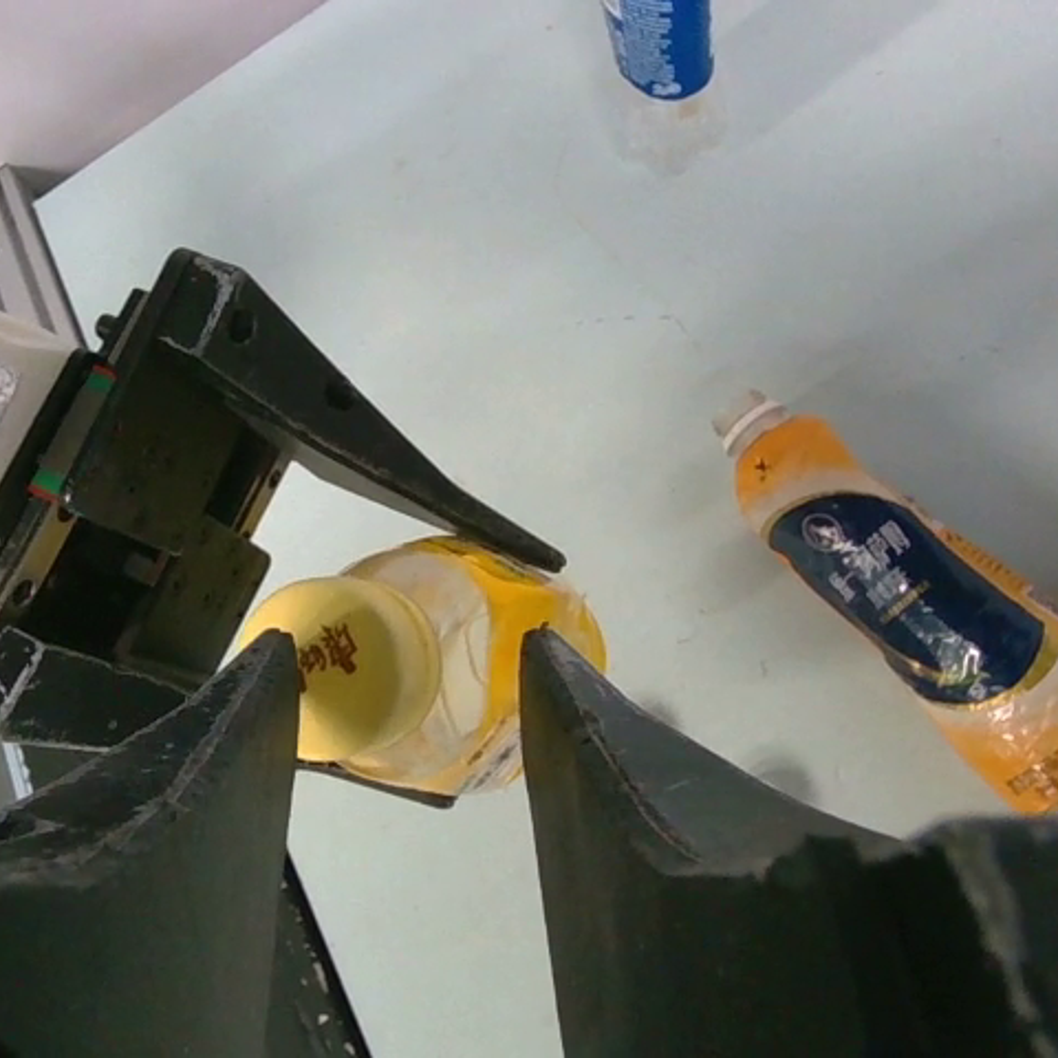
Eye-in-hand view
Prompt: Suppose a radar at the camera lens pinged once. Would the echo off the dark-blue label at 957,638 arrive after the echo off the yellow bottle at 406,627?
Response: yes

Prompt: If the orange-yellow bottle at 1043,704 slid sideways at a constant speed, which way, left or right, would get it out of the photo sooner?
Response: right

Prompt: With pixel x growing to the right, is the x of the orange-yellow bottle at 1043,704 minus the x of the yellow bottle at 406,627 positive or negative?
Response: positive

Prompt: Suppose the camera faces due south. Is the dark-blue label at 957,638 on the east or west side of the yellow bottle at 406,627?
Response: west

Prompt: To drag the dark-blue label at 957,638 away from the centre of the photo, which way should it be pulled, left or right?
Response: right

